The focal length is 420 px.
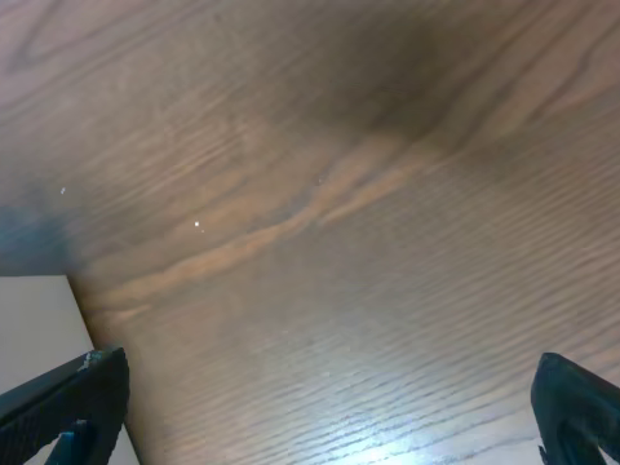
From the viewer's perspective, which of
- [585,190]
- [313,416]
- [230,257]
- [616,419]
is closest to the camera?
[616,419]

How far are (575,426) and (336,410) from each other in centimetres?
20.7

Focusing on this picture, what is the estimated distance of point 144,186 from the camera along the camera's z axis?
1.046 ft

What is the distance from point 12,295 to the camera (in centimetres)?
28.1

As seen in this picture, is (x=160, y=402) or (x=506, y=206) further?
(x=160, y=402)

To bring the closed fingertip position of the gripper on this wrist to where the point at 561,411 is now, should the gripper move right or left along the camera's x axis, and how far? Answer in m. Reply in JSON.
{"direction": "right", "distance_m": 0.047}

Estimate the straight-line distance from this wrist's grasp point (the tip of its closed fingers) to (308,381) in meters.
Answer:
0.190

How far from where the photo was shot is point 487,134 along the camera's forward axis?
0.253m

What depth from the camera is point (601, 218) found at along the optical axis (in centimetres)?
23.2

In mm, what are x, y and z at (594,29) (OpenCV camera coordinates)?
(169, -121, 239)

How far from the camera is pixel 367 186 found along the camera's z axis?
272 mm

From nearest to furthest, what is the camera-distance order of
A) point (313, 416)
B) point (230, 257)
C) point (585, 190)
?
point (585, 190)
point (313, 416)
point (230, 257)

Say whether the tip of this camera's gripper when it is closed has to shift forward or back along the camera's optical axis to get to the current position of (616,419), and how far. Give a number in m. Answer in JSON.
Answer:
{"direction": "back", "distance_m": 0.029}

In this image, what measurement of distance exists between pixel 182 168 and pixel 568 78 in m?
0.261

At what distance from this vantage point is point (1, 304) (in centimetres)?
27.1

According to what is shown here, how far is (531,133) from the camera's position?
24.6 cm

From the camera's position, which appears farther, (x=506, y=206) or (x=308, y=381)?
(x=308, y=381)

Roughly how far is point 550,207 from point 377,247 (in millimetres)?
105

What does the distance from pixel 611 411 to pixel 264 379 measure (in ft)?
0.786

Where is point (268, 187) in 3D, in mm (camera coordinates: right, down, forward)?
(-29, -31, 291)

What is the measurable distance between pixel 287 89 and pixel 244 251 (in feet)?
0.381

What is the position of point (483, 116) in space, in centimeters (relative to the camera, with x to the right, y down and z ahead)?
(10.8, -7.2, 25.4)

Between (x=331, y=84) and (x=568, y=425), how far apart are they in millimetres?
249

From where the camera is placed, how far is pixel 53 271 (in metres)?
0.337

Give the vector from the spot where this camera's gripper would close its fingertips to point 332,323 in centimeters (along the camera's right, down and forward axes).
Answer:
(1.2, 2.5, 17.7)

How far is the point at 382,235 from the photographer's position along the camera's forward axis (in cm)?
26.7

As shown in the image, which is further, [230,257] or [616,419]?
[230,257]
